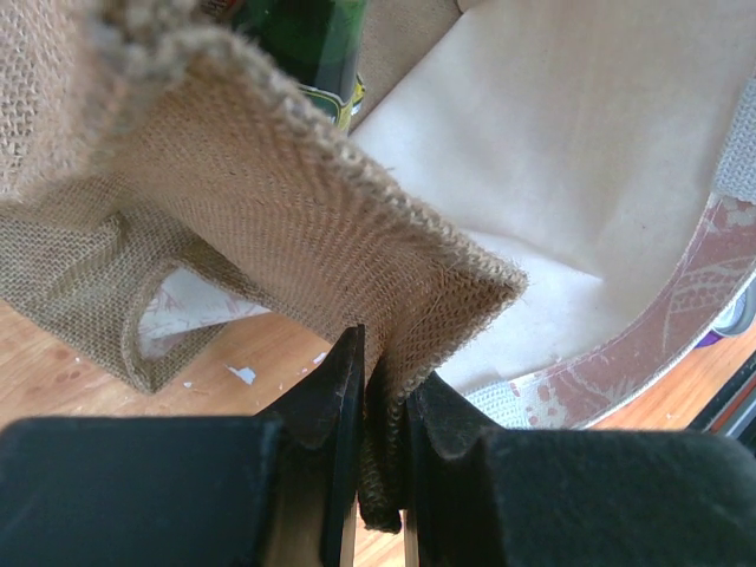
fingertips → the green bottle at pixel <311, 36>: 4.0 in
